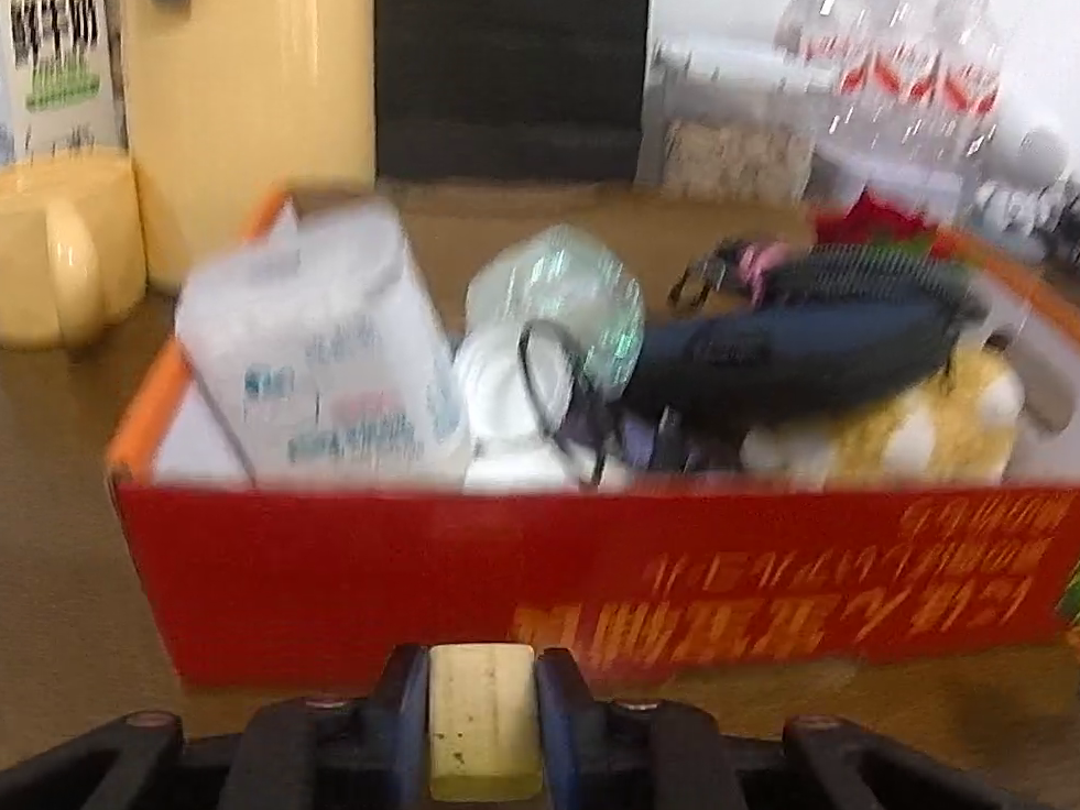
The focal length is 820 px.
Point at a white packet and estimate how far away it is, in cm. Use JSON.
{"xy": [327, 356], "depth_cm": 20.6}
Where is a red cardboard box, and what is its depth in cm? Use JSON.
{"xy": [711, 576], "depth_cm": 18.7}
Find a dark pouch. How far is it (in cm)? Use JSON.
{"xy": [788, 356], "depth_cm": 22.8}
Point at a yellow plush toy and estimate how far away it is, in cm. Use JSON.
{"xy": [919, 420], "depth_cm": 23.8}
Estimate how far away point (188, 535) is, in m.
0.172
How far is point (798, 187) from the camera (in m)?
0.508
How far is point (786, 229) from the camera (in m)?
0.370
